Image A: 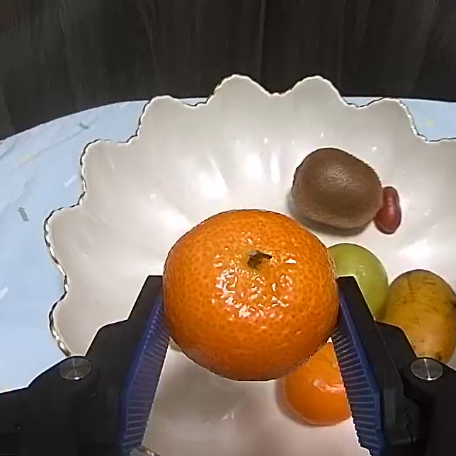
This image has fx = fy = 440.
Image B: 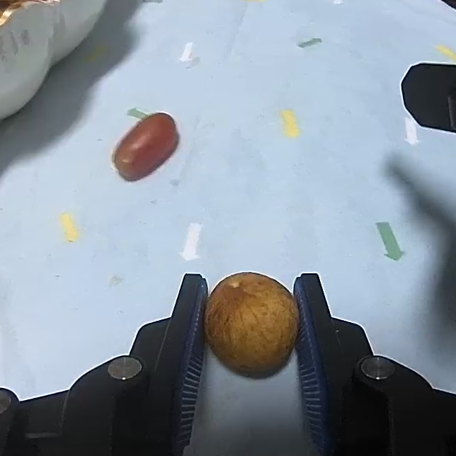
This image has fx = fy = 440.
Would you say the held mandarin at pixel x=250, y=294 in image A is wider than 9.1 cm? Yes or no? no
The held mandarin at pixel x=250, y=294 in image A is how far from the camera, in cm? Looking through the camera, the held mandarin at pixel x=250, y=294 in image A is about 9.4 cm away.
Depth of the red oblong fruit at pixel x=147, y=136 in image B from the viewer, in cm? The camera is separated from the red oblong fruit at pixel x=147, y=136 in image B by 16.3 cm.
